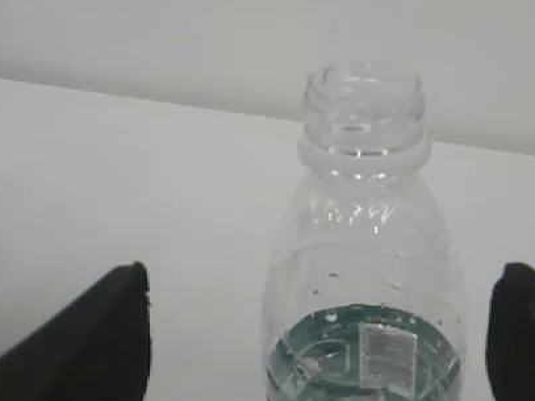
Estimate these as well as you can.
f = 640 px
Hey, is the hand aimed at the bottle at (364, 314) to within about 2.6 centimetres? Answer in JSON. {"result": false}
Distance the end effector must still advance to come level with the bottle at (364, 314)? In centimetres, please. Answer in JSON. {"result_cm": 6.6}
